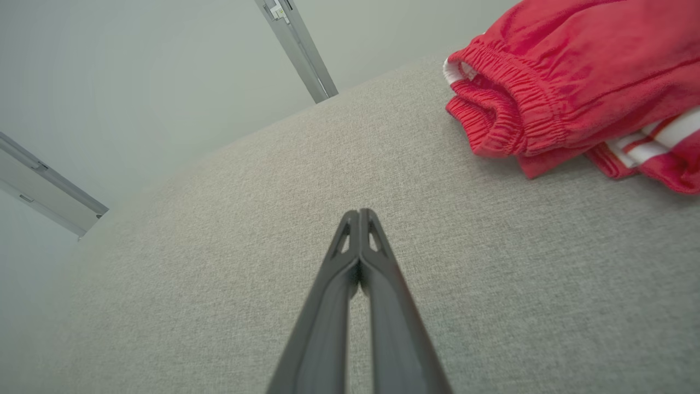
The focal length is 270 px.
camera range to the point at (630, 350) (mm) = 105
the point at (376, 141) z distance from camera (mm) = 261
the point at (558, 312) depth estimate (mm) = 123
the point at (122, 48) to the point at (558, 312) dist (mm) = 959
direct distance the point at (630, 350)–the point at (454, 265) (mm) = 78
